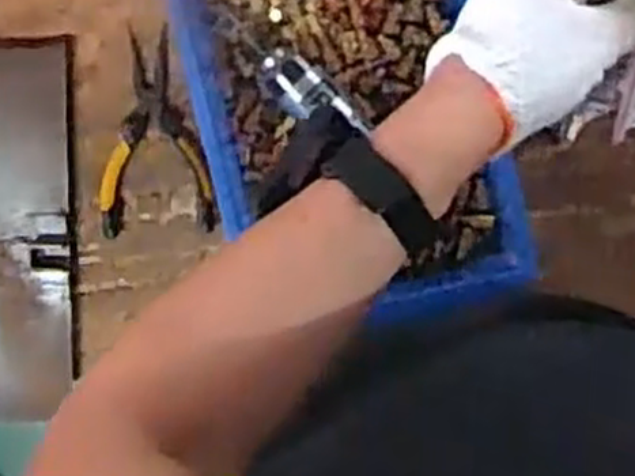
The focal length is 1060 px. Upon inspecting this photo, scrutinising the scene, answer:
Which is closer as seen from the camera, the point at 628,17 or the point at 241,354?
the point at 241,354

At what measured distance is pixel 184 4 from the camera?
2.440ft

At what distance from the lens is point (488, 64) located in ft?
1.763

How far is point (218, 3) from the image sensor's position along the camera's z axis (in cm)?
80.4

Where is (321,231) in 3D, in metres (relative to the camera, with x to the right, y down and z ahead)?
(0.002, -0.003, 0.511)

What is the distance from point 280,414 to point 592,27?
24.9 cm

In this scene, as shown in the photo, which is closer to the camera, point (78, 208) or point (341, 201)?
point (341, 201)

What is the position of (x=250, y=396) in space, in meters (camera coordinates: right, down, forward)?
(-0.032, 0.076, 0.508)

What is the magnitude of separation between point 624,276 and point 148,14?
42.2 centimetres

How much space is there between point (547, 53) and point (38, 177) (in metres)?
0.449

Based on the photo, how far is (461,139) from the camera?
53.9 centimetres

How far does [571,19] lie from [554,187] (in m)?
0.294

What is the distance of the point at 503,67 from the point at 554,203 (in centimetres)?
31.1

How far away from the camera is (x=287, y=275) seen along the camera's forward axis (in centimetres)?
50.4

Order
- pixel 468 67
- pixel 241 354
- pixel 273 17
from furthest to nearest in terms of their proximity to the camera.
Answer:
pixel 273 17, pixel 468 67, pixel 241 354

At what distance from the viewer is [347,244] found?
51.8 cm

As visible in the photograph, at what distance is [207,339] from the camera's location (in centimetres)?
48.3

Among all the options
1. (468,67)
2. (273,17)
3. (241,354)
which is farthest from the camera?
(273,17)

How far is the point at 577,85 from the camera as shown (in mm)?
552

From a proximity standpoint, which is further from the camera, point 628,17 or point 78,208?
point 78,208

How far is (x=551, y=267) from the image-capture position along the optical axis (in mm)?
836

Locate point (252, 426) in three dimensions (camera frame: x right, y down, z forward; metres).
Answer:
(-0.032, 0.092, 0.517)

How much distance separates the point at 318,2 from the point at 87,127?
8.08 inches
